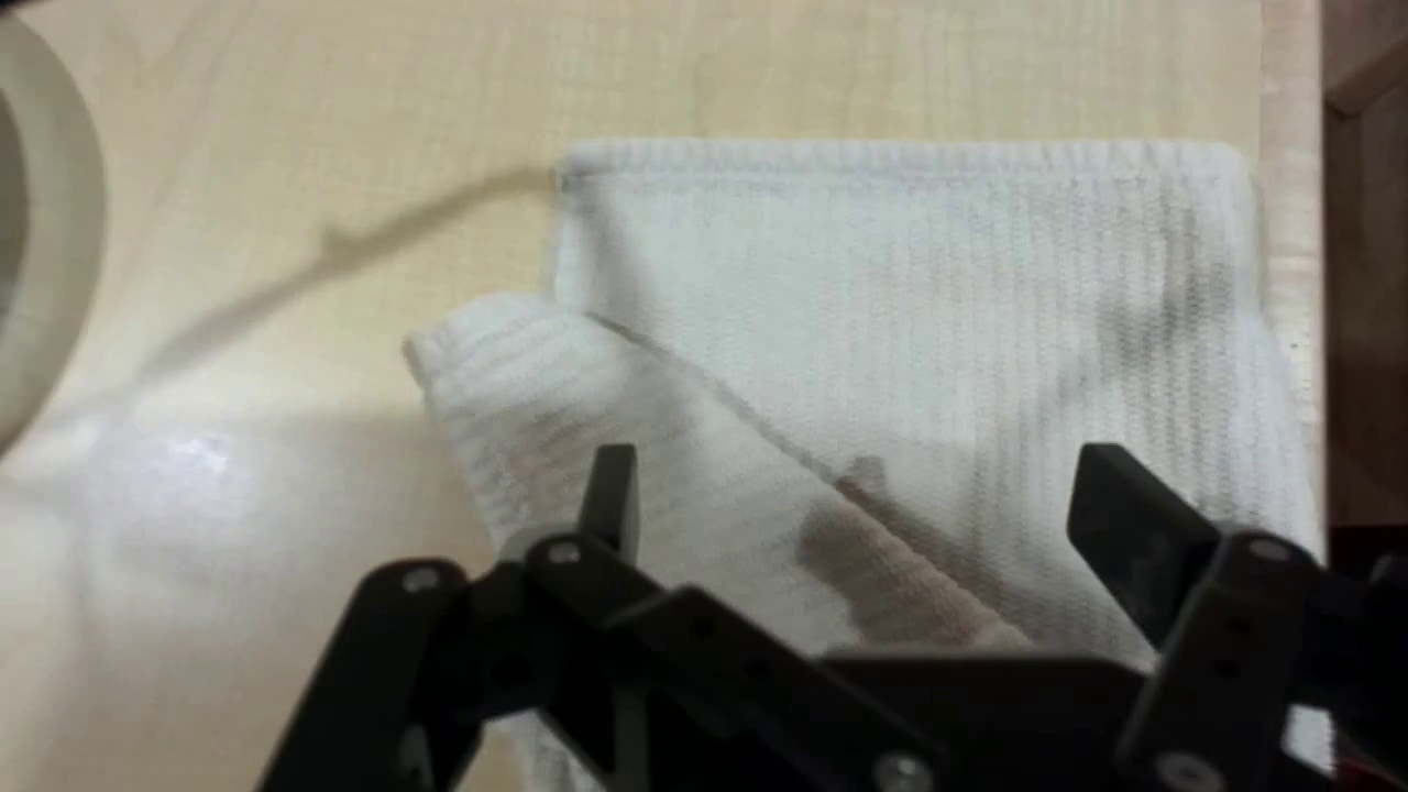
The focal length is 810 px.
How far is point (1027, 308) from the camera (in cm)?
24.5
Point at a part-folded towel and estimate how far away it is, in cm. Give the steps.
Pixel: (913, 287)
Edge pixels: (427, 402), (1298, 406)
Apparent span = √((1298 - 427)² + (406 - 402)²) = 871 px
True span ≈ 25.0 cm
Depth = focal length × true span / apparent span = 810 × 25.0 / 871 = 23.2 cm
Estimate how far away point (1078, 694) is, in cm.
9.1
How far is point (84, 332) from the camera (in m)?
0.26
